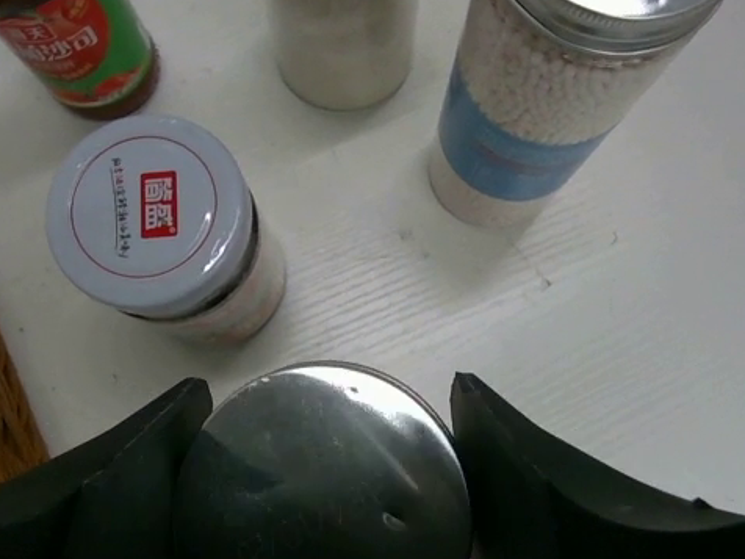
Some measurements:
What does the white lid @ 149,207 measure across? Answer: About 2.4 inches across.
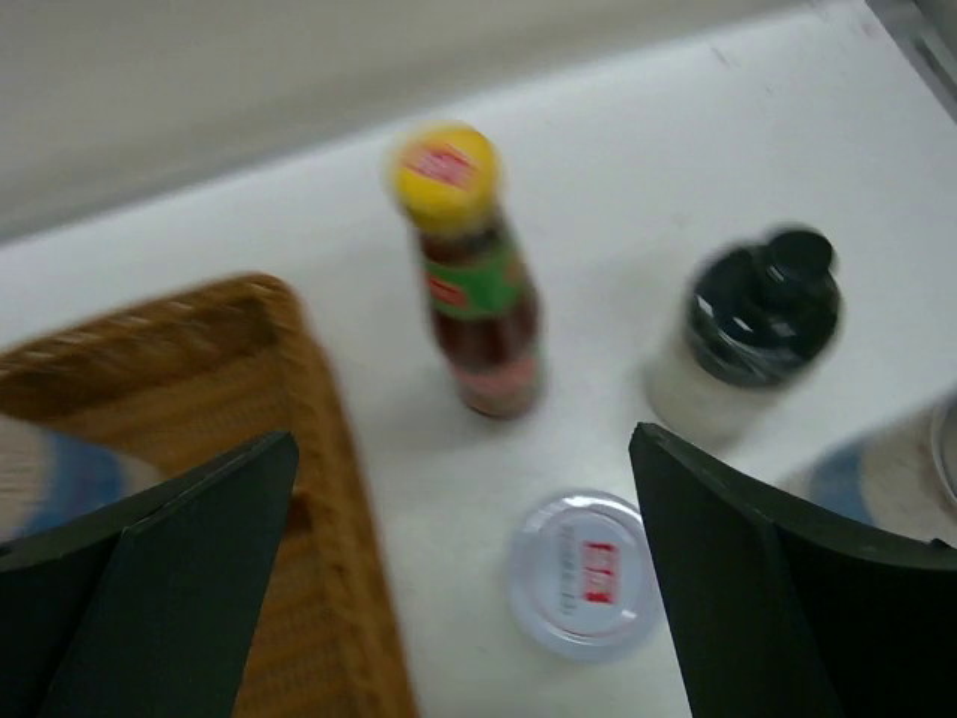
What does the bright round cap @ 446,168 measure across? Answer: About 1.3 inches across.
